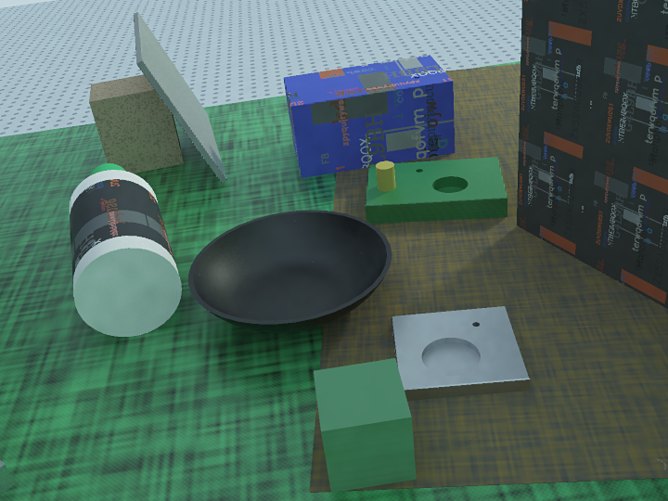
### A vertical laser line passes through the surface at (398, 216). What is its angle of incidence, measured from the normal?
90 deg

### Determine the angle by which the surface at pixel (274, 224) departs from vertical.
33 deg

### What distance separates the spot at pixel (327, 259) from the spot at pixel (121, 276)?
5.2 in

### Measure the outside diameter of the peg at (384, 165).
0.5 in

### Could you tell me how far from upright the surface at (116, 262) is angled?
0 deg

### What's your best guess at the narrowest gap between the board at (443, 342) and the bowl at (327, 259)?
0.7 in

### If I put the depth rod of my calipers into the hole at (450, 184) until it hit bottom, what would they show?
0.3 in

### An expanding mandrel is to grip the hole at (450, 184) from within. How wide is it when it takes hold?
1.0 in

